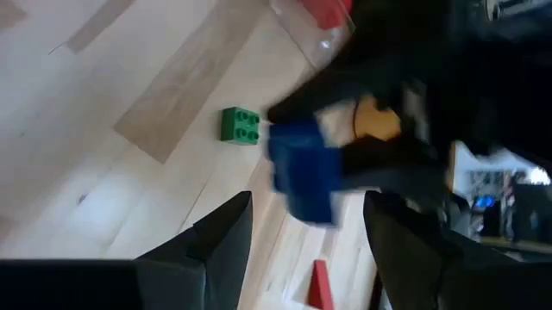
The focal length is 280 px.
Input: To reach the green block near (x=240, y=120), which vertical direction in the picture must the red block near (x=321, y=288) travel?
Output: Up.
Input: Sideways direction to move the gripper toward the red block near (x=321, y=288)?
Output: Right.
Input: Hey, if someone wanted to slide the green block near (x=240, y=120) so it lines up with the gripper, would they push it right or left in the photo?
Output: Right.
